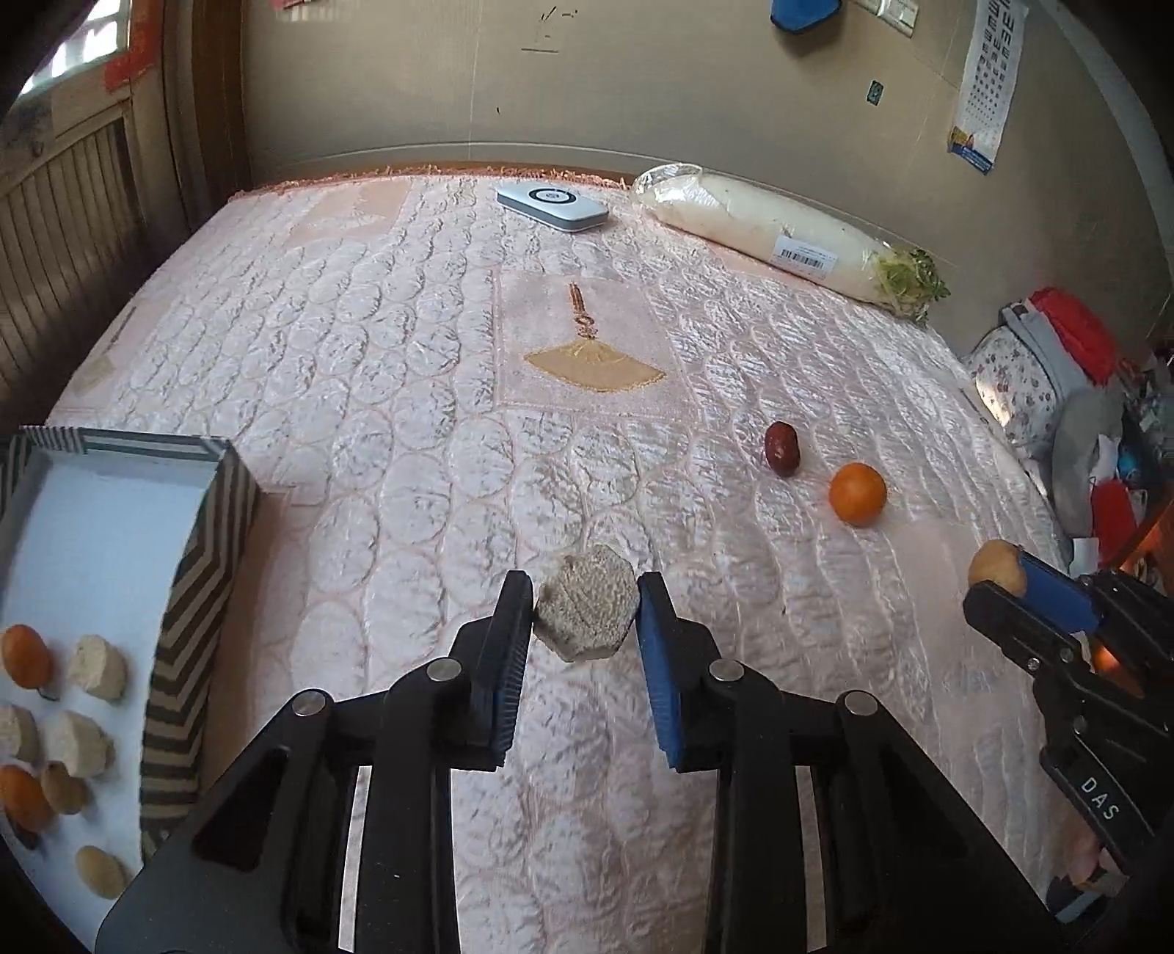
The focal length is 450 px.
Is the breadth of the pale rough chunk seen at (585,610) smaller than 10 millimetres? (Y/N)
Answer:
N
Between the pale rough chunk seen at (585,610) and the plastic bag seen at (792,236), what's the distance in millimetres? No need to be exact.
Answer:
Looks like 379 millimetres.
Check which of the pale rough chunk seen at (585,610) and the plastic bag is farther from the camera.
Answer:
The plastic bag is deeper.
